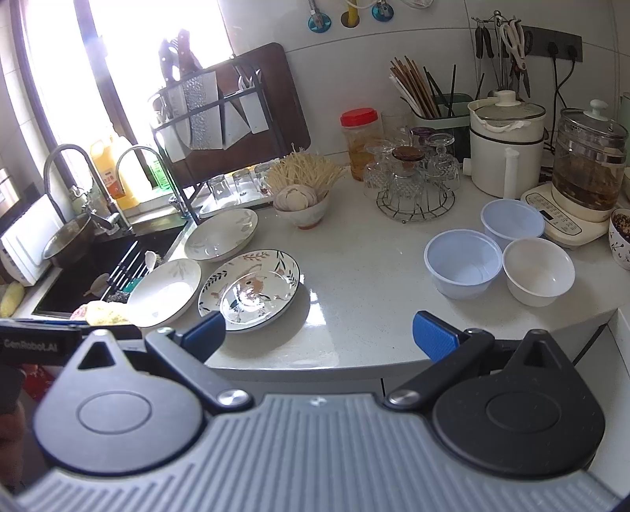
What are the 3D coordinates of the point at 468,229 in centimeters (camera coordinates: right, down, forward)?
(27.2, -2.7, 48.4)

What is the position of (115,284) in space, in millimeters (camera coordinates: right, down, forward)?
(-610, 122, 710)

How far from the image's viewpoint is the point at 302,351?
14.89 inches

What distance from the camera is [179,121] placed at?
57.7 centimetres

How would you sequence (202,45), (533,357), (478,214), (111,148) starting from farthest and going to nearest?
(111,148), (202,45), (478,214), (533,357)

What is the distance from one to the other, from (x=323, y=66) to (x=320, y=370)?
0.666 metres

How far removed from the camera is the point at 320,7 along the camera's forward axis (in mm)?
529

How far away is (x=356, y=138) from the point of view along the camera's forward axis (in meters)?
0.659

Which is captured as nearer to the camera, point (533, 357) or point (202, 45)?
point (533, 357)

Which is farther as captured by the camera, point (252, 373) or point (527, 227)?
point (527, 227)

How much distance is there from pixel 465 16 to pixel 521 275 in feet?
2.085

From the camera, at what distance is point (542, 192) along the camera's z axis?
450 mm

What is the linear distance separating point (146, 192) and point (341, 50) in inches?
33.83

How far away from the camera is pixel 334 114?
2.326 feet

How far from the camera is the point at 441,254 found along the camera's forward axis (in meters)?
0.420

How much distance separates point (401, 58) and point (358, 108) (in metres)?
0.175

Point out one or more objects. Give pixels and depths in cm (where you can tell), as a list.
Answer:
- glass stand (405, 218)
- leaf-patterned plate (221, 235): 66.3 cm
- white plate (165, 292): 55.0 cm

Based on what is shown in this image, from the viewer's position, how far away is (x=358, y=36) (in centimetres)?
57.4
